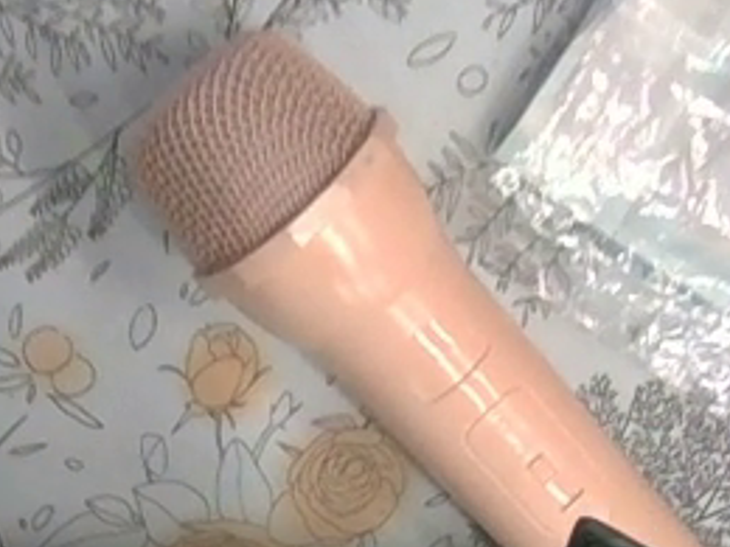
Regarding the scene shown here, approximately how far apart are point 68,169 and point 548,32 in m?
0.11

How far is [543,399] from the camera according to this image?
248mm

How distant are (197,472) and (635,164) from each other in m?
0.12

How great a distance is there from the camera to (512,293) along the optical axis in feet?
0.92

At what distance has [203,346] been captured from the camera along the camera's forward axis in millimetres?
266

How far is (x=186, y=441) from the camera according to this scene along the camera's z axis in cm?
26.7

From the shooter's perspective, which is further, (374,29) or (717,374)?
(717,374)

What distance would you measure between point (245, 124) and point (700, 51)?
11.3 centimetres

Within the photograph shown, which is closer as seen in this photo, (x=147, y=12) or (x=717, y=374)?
(x=147, y=12)

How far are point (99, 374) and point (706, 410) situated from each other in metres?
0.14

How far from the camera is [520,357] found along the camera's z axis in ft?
0.81

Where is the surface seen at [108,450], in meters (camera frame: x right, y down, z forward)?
(-0.058, 0.040, 0.263)

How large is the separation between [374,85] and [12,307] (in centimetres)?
9.2

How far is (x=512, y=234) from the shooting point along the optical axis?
0.915 ft

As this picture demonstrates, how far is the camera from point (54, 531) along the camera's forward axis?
26.2cm

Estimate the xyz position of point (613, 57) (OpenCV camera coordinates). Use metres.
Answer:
(0.052, -0.046, 0.273)

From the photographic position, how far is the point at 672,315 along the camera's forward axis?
28.6cm

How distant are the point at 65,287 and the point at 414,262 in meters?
0.08

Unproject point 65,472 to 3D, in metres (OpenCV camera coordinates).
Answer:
(-0.067, 0.044, 0.262)

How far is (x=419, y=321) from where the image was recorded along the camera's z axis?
0.774ft
